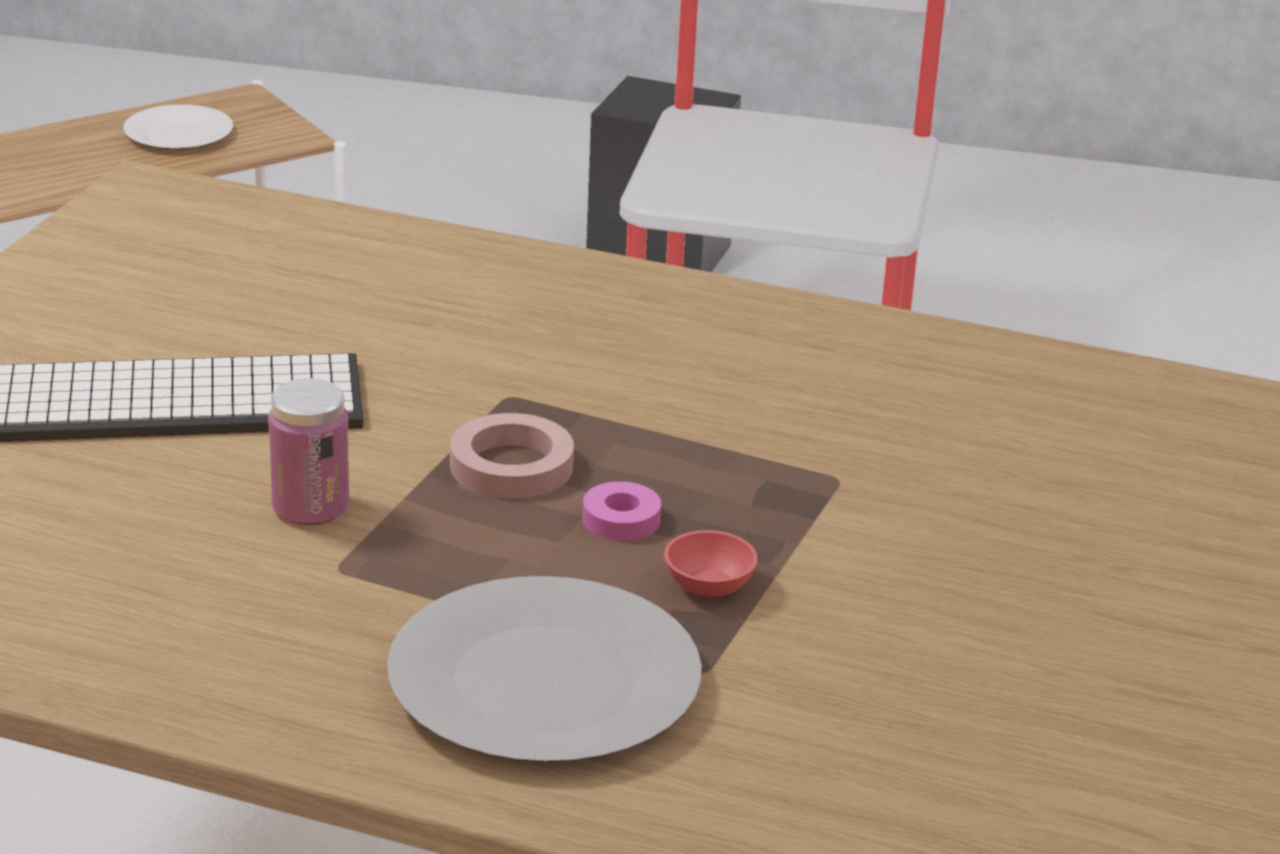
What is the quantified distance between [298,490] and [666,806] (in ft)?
1.621

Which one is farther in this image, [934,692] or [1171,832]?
[934,692]

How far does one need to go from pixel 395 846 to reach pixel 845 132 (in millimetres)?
1419

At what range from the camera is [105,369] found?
2376 millimetres

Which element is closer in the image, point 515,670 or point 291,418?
point 515,670

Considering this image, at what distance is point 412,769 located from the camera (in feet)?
6.191

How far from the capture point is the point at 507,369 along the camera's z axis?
8.024 ft

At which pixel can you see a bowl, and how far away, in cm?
(710, 562), 214.3 cm

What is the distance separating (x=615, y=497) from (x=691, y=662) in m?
0.264

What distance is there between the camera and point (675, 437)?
234.2 centimetres

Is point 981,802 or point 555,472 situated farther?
point 555,472

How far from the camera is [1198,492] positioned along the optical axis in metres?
2.297

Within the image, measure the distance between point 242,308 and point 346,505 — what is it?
1.374 ft

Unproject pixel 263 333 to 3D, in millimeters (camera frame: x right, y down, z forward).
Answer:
(-382, -95, 2489)

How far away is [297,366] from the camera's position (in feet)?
7.865

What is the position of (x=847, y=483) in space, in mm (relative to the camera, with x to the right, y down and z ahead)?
(193, 53, 2284)

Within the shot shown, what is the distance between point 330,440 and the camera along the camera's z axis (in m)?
2.140

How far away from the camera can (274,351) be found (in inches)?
96.74
